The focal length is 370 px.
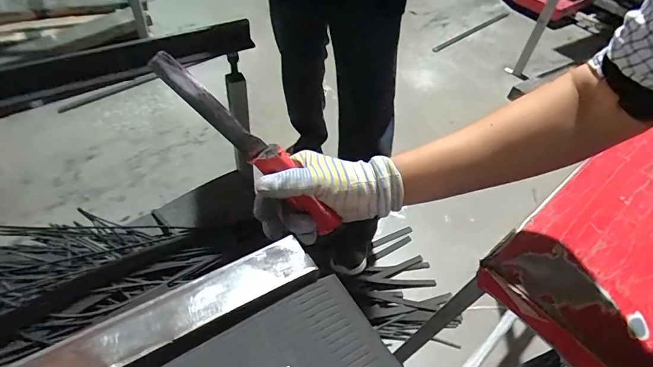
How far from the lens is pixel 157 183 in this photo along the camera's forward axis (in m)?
1.594

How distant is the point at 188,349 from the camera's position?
26.1 cm

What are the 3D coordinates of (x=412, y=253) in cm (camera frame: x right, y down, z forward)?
(31.7, 25.8, 138.2)

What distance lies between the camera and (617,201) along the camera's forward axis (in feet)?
1.632

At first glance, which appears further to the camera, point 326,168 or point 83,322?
point 83,322

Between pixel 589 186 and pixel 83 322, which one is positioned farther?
pixel 83 322

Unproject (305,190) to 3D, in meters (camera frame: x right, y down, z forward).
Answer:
(-0.020, 0.007, 0.348)

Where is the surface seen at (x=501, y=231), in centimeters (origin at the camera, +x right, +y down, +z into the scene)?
(66.1, 18.2, 140.8)

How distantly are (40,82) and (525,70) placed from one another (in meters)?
2.411

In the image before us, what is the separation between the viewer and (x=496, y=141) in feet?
1.186

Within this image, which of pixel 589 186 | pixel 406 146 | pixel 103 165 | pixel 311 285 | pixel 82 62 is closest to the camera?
pixel 311 285

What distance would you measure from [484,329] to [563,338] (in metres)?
0.909

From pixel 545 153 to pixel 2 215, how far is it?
70.15 inches

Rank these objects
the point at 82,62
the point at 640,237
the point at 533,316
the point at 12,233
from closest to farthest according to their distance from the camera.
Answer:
the point at 533,316 < the point at 640,237 < the point at 82,62 < the point at 12,233

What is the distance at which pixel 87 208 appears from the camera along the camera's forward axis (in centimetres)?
148.4

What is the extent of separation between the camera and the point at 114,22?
6.879ft

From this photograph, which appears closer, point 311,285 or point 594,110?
point 311,285

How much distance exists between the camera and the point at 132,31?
7.395ft

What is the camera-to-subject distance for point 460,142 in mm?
369

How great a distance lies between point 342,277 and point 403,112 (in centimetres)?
110.3

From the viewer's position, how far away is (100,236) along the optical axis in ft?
4.426

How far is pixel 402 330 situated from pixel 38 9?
245.1 cm

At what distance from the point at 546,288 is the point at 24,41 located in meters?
2.660
